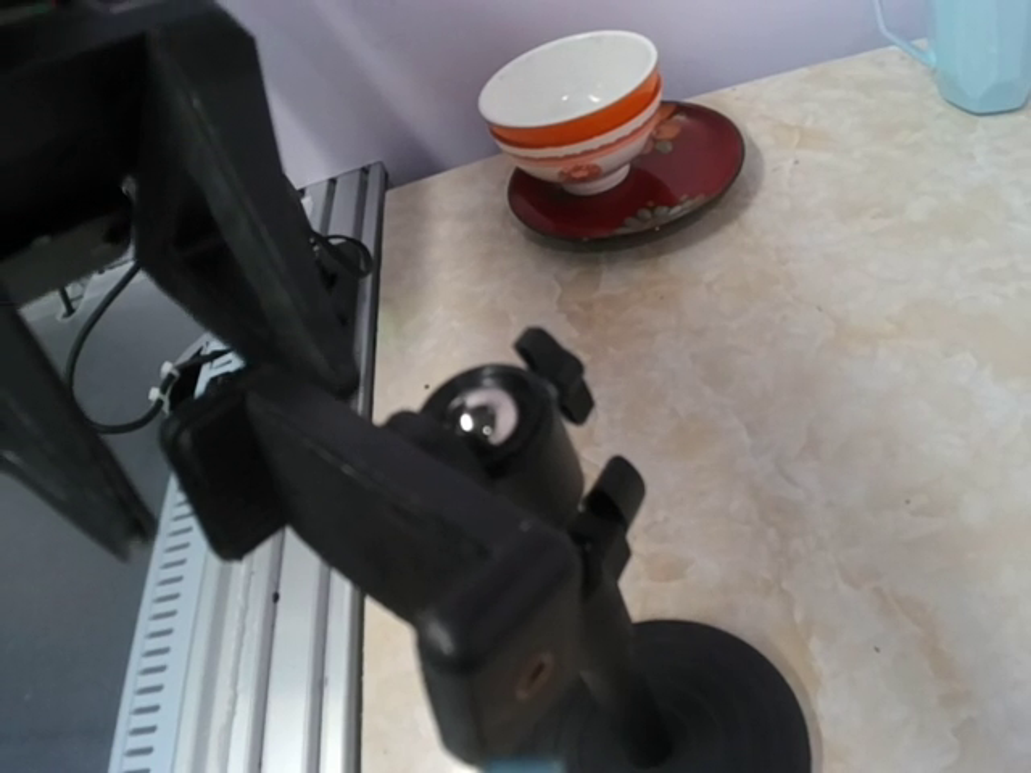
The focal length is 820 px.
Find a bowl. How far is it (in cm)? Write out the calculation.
Location: (603, 79)
Opposite edges: (503, 149), (660, 77)
Size in pixels = √((660 - 503)² + (149 - 77)²) = 173 px
True size ≈ 10.5 cm
Distance from the camera = focal length · true size / size in pixels = 820 · 10.5 / 173 = 49.8 cm
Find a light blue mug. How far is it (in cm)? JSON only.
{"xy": [978, 52], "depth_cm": 44.9}
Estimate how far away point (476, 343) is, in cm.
48.0
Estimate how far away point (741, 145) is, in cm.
50.3
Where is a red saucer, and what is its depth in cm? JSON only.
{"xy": [693, 160], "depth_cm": 52.8}
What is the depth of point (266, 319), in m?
0.162
